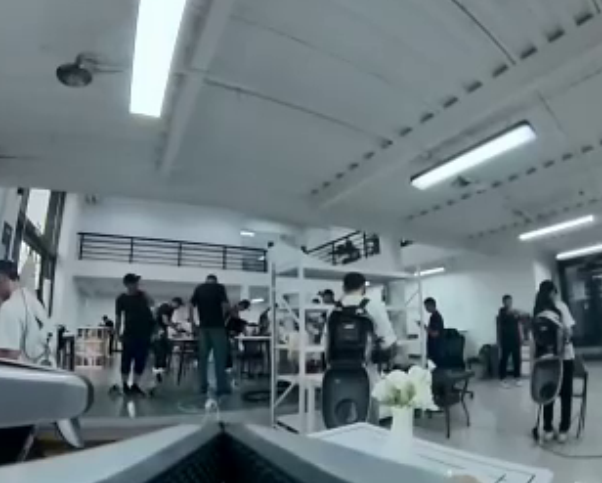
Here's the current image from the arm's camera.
What's the distance from my viewpoint to the spot at 470,325? Tell me briefly.
Answer:
The depth is 5.45 m.
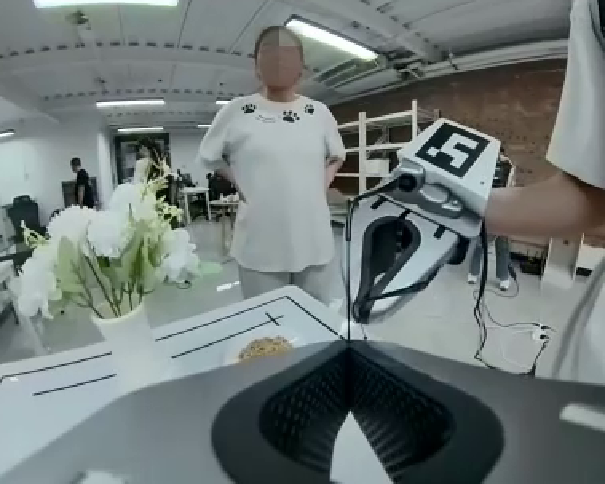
What's the distance from my viewpoint to the spot at 500,272? Tell me briefly.
Answer:
The depth is 1.82 m.
